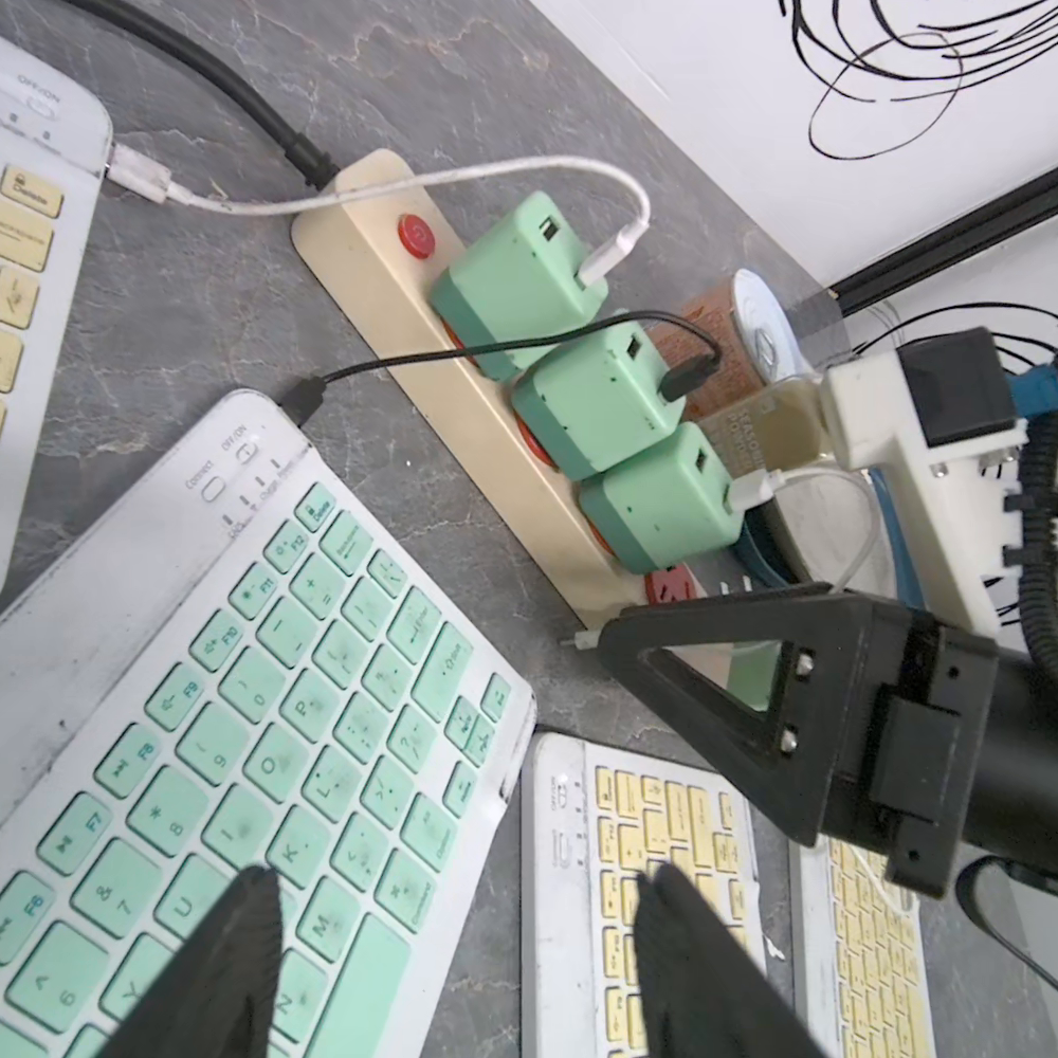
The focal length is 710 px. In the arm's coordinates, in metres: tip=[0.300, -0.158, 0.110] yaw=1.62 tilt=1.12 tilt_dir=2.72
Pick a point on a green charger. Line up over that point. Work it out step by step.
Green charger: pixel (508, 295)
Going straight down, the gripper lands at: (163, 879)
Gap right in the image ≈ 0.058 m
Gap up in the image ≈ 0.153 m
Image right, in the arm's axes = (cos(yaw), sin(yaw)) = (cos(1.62), sin(1.62)) = (-0.049, 0.999)
Image up, in the arm's axes = (-sin(yaw), cos(yaw)) = (-0.999, -0.049)
Move = gap right × image right + gap up × image up = 0.058 × (-0.049, 0.999) + 0.153 × (-0.999, -0.049) = (-0.156, 0.050) m
Goal = tip + move = (0.300, -0.158) + (-0.156, 0.050) = (0.144, -0.108) m
Length of the move = √((-0.156)² + 0.050²) = 0.164 m
Already lined up (within 0.02 m)? 0.164 ≥ 0.02, so no
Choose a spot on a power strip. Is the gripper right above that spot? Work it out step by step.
Power strip: pixel (360, 259)
Going straight down, the gripper lands at: (163, 879)
Gap right in the image ≈ 0.027 m
Gap up in the image ≈ 0.175 m
Image right, in the arm's axes = (cos(yaw), sin(yaw)) = (cos(1.62), sin(1.62)) = (-0.049, 0.999)
Image up, in the arm's axes = (-sin(yaw), cos(yaw)) = (-0.999, -0.049)
Move = gap right × image right + gap up × image up = 0.027 × (-0.049, 0.999) + 0.175 × (-0.999, -0.049) = (-0.176, 0.018) m
Goal = tip + move = (0.300, -0.158) + (-0.176, 0.018) = (0.124, -0.140) m
Length of the move = √((-0.176)² + 0.018²) = 0.177 m
Lined up (within 0.02 m)? 0.177 ≥ 0.02, so no
